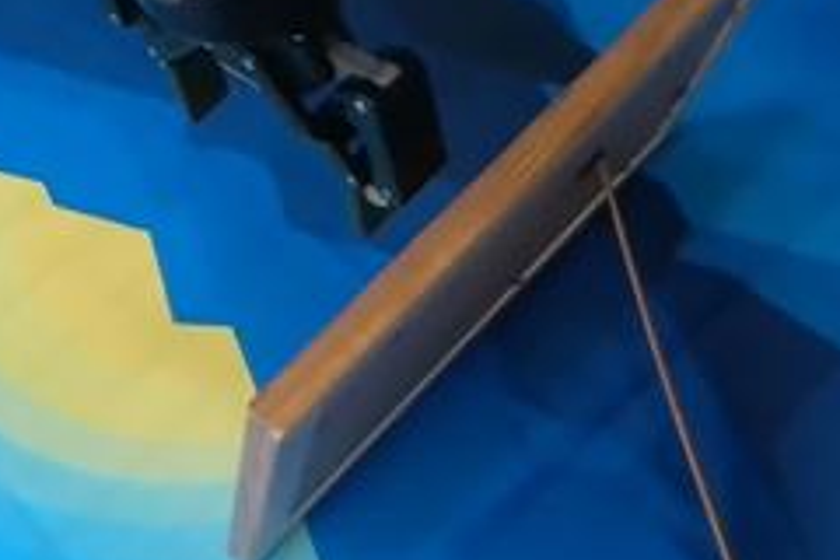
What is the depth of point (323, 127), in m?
0.570
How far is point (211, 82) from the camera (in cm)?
64.6
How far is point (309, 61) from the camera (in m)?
0.542
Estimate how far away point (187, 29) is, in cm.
52.1
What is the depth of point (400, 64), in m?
0.539
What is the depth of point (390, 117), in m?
0.542
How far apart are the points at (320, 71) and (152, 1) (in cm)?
6.0
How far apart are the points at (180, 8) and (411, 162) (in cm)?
10.1
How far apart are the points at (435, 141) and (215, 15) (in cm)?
9.4
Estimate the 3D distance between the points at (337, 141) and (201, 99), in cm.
10.1
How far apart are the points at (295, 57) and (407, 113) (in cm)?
4.2
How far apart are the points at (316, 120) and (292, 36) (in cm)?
3.8
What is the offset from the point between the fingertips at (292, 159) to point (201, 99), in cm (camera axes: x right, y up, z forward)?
-3.7, 2.4, 0.4
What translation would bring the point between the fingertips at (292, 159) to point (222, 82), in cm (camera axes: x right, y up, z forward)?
-3.0, 3.2, 1.0
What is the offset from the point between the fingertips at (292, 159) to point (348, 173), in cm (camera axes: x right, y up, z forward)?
3.1, -1.1, -6.0
